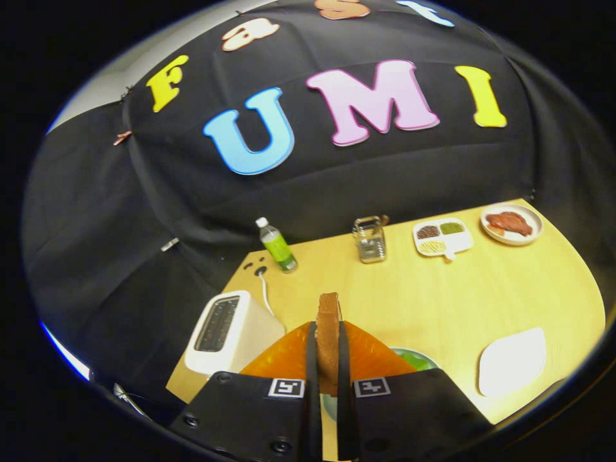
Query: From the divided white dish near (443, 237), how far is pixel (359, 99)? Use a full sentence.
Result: The distance separating the divided white dish near (443, 237) and pixel (359, 99) is roughly 0.522 m.
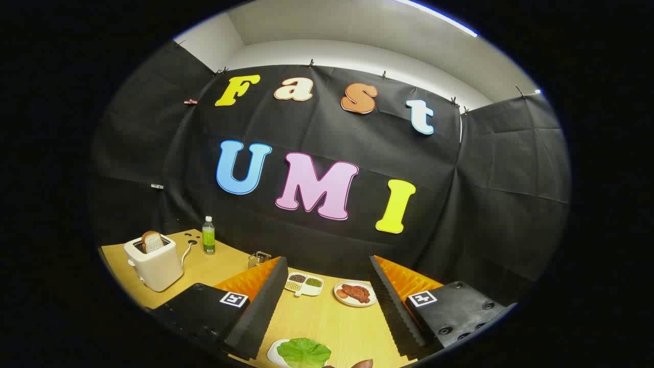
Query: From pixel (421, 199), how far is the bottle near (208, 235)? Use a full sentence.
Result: The distance separating pixel (421, 199) and the bottle near (208, 235) is roughly 1.052 m.
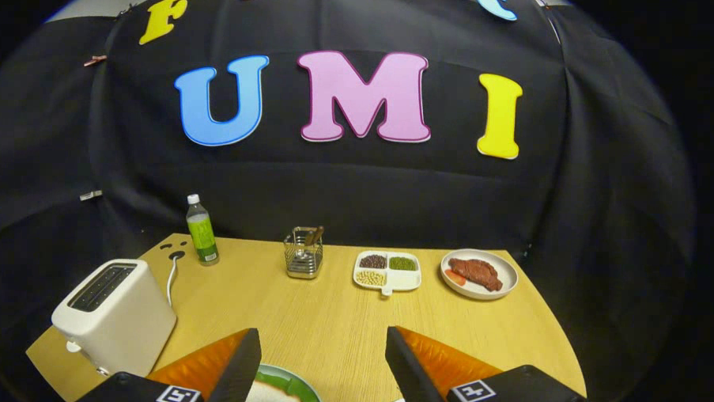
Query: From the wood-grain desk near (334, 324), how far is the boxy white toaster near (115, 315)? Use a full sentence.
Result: The distance separating the wood-grain desk near (334, 324) and the boxy white toaster near (115, 315) is roughly 0.380 m.
